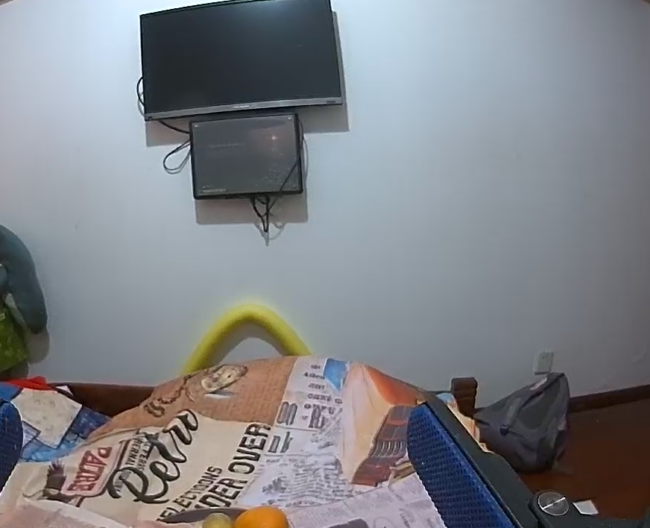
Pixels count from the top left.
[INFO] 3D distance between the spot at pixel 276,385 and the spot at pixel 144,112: 1.18 meters
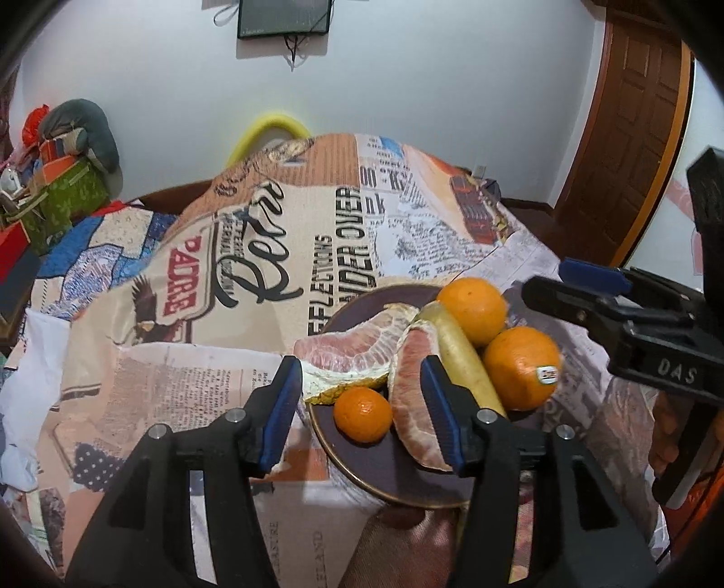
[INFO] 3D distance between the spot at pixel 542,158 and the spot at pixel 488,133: 0.60 meters
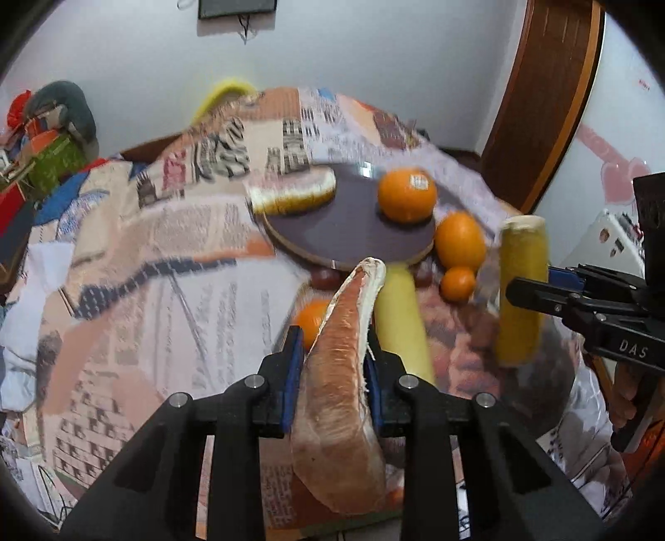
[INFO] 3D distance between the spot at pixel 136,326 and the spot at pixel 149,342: 0.02 meters
